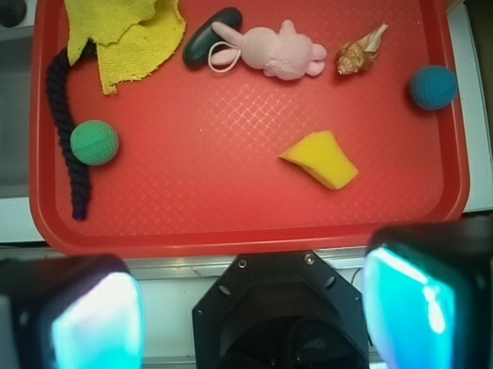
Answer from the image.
(1) Hey, how wide's the blue ball near (435, 86)?
(A) 1.0 centimeters (B) 4.1 centimeters (C) 2.0 centimeters (D) 8.4 centimeters
Solution: B
(2) What's the depth to the pink bunny near (280, 51)?
(A) 26.3 centimeters (B) 13.6 centimeters
Solution: A
(3) what's the real distance the pink bunny near (280, 51) to the shell near (360, 53)
(A) 7.0 centimeters (B) 13.7 centimeters
Solution: A
